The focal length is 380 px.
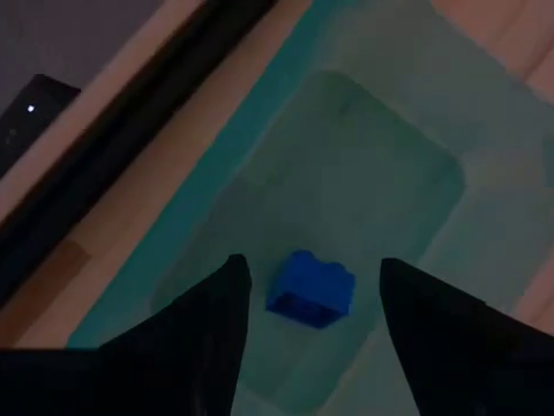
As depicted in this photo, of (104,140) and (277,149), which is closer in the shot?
(104,140)

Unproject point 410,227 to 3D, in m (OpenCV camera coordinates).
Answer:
(0.071, 0.010, 0.198)

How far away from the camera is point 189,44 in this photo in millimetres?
177

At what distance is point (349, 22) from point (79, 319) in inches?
8.10

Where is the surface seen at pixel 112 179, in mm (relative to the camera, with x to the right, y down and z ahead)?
(-80, -14, 184)

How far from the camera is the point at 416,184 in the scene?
0.650ft

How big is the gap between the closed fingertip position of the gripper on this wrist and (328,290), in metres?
0.053

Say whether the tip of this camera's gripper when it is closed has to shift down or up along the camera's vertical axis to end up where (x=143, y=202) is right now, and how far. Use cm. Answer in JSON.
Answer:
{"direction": "up", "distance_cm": 2.3}

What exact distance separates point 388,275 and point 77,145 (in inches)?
5.76

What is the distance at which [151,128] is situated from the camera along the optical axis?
181mm

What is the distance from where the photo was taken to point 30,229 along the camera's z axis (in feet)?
0.563

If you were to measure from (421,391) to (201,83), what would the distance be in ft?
0.537

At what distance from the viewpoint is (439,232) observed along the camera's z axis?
199 millimetres

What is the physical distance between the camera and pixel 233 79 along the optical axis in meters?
0.191

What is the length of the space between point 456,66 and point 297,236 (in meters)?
0.127

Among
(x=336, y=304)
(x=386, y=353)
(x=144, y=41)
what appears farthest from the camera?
(x=386, y=353)

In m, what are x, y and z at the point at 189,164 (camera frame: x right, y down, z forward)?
(-0.044, -0.022, 0.190)

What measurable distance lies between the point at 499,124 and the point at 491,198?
41mm

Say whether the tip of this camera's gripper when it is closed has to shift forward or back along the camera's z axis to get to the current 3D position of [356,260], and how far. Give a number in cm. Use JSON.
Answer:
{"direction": "forward", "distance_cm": 8.7}

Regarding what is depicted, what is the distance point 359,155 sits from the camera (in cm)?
19.6

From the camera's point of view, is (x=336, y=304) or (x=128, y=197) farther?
(x=128, y=197)

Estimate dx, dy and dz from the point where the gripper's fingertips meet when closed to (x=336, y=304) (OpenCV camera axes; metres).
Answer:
(0.012, 0.021, 0.047)

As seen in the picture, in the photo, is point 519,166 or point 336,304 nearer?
point 336,304

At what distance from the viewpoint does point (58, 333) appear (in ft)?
0.613

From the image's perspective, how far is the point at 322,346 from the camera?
0.640ft

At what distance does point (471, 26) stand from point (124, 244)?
218mm

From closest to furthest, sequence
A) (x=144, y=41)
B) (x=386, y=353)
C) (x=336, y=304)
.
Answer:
(x=336, y=304), (x=144, y=41), (x=386, y=353)
